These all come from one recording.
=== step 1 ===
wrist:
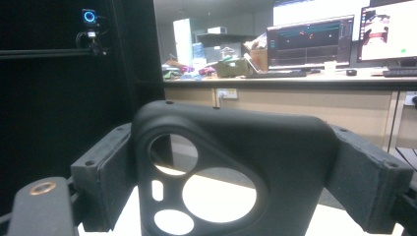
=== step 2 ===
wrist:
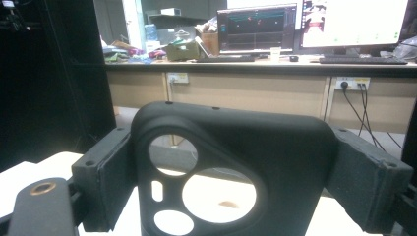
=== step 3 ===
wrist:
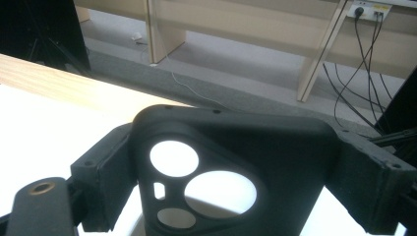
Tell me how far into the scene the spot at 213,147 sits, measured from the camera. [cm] 8
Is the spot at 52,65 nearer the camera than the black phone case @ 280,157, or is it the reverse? black phone case @ 280,157
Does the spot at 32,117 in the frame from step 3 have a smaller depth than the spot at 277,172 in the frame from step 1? No
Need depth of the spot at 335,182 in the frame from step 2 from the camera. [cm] 9
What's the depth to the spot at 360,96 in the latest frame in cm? 163
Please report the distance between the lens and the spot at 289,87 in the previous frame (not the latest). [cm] 145
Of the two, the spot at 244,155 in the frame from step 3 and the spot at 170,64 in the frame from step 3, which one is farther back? spot at 170,64 in the frame from step 3
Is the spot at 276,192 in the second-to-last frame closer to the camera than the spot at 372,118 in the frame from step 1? Yes
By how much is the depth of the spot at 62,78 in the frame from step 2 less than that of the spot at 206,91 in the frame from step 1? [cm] 46
